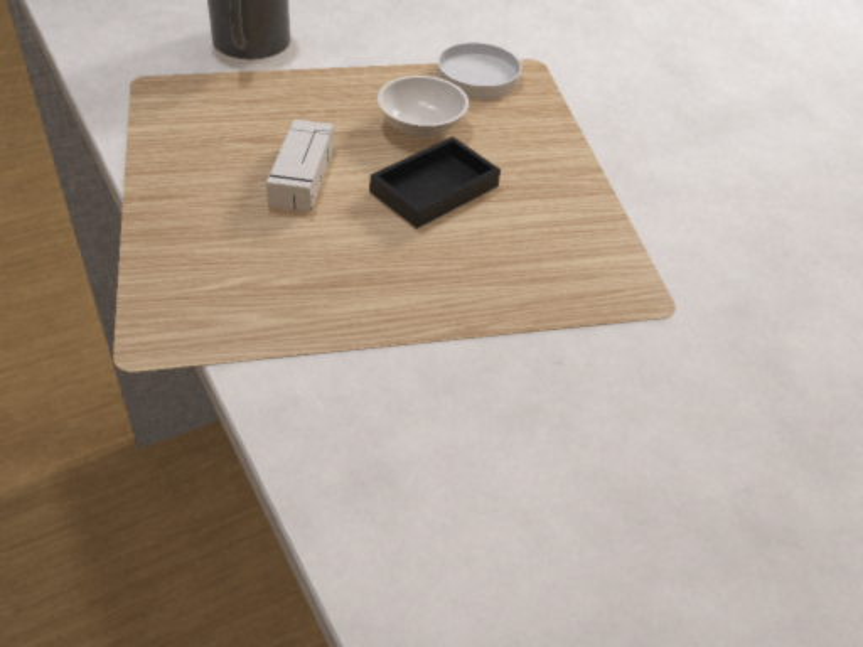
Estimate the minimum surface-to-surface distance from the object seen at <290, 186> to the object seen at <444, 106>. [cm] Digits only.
5
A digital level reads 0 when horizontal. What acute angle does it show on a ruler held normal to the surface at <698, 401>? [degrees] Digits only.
90
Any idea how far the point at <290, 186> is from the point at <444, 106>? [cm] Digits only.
19
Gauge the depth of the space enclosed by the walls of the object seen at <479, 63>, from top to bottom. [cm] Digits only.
1
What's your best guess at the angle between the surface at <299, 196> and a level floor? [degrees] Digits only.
89
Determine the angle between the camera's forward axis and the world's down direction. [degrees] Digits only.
44
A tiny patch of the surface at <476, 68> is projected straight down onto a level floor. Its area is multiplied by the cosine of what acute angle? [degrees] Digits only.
0
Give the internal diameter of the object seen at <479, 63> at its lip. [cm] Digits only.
8
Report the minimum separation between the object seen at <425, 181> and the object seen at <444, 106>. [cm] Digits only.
1
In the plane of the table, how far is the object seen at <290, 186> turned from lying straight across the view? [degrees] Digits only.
83
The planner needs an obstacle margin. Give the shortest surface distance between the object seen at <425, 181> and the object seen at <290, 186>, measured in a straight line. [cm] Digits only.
4
